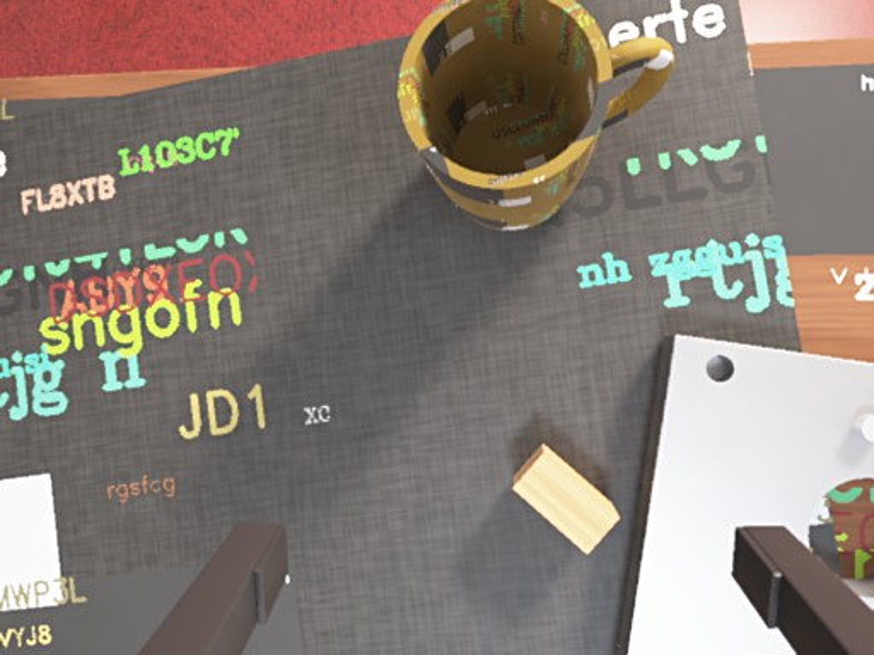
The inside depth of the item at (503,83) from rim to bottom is 9 centimeters.
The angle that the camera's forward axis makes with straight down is 8 deg.
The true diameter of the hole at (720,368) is 1 centimeter.
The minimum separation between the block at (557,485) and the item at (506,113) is 10 centimeters.
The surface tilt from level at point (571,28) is 89 deg.
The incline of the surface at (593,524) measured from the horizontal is 0 deg.
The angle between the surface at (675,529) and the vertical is 90 deg.
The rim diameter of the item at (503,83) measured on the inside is 6 centimeters.
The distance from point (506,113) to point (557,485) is 17 centimeters.
